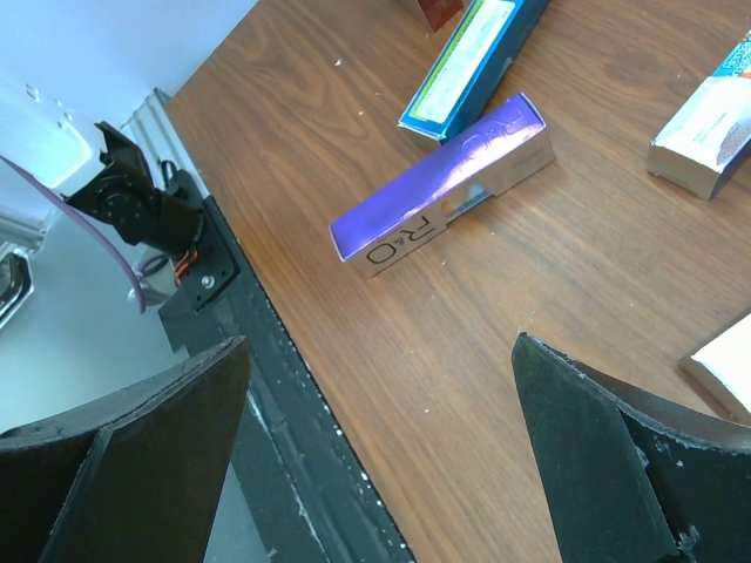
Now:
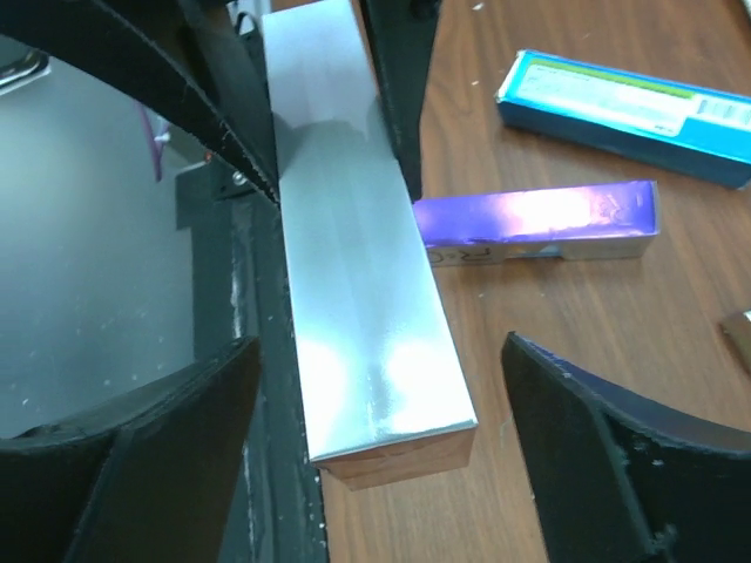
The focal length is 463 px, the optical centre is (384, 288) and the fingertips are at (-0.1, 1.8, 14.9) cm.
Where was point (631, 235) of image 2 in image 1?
[527, 138]
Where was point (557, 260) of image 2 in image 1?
[491, 200]
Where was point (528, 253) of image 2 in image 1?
[462, 206]
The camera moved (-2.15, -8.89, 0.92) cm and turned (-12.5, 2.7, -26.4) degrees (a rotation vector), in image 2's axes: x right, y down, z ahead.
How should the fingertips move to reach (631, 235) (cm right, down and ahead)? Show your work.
Same point in image 1: (527, 138)
Lens distortion: small
Without the rotation = (527, 138) rotated by (12.5, -2.7, 26.4) degrees = (593, 107)
Parallax in y = 107 - 235 = -128 px
Pixels from centre = 107 - 288 = -181 px
Depth = (focal length · move down - pixels from centre · move ahead) / parallax = (463 · (-8.89) - (-181) · 0.92) / (-128) = (-4116.07 - (-166.52)) / (-128) = -3949.55 / (-128) = 30.9 cm
Right of the camera ≈ 16.7 cm
Down from the camera ≈ -3.6 cm
Offset = (right, down, depth) - fingertips = (16.7, -3.6, 30.9) - (-0.1, 1.8, 14.9) = (16.8, -5.4, 16.0) cm
Is that point where the fingertips would close? no
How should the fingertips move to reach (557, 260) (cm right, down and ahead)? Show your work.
Same point in image 1: (491, 200)
Lens distortion: small
Without the rotation = (491, 200) rotated by (12.5, -2.7, 26.4) degrees = (527, 151)
Parallax in y = 151 - 260 = -109 px
Pixels from centre = 151 - 288 = -137 px
Depth = (focal length · move down - pixels from centre · move ahead) / parallax = (463 · (-8.89) - (-137) · 0.92) / (-109) = (-4116.07 - (-126.04)) / (-109) = -3990.03 / (-109) = 36.6 cm
Right of the camera = (x - centre x) · depth / focal length = (557 - 384) · 36.6 / 463 = 13.7 cm
Down from the camera = (y - centre y) · depth / focal length = (260 - 288) · 36.6 / 463 = -2.2 cm
Offset = (right, down, depth) - fingertips = (13.7, -2.2, 36.6) - (-0.1, 1.8, 14.9) = (13.8, -4.0, 21.7) cm
Is that point where the fingertips would close? no
